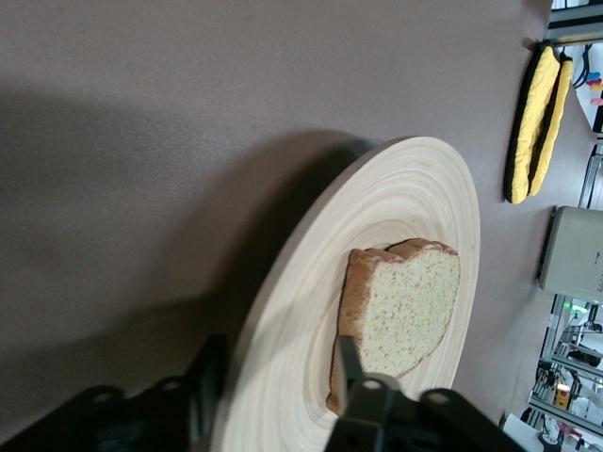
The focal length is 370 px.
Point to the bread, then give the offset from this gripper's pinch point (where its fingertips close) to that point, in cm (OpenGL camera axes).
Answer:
(405, 305), offset (8.5, 0.7, -10.4)

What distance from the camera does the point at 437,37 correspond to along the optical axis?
11.89 inches

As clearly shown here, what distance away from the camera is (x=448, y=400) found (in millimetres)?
105

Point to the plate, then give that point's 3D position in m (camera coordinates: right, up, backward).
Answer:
(415, 208), at (0.081, 0.016, -0.267)

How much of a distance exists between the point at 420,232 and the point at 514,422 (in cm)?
111.8

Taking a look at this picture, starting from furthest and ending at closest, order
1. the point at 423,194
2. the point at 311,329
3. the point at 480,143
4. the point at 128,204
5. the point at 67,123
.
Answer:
the point at 480,143 → the point at 423,194 → the point at 311,329 → the point at 128,204 → the point at 67,123

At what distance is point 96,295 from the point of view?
0.137 m

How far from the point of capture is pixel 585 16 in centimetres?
50.9

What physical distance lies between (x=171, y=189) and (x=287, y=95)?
8.1cm

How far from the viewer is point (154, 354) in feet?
0.528

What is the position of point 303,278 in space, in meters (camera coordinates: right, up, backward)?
(0.000, -0.023, -0.175)

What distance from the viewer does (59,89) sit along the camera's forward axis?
11.6 cm

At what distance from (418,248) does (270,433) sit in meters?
0.158

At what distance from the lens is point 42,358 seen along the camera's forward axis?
0.419ft

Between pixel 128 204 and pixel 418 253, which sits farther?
pixel 418 253

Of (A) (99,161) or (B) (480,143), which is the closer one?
(A) (99,161)

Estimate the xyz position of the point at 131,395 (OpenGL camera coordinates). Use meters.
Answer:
(-0.075, -0.072, -0.156)

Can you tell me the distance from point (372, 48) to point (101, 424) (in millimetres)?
243

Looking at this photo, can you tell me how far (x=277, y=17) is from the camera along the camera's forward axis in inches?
6.91
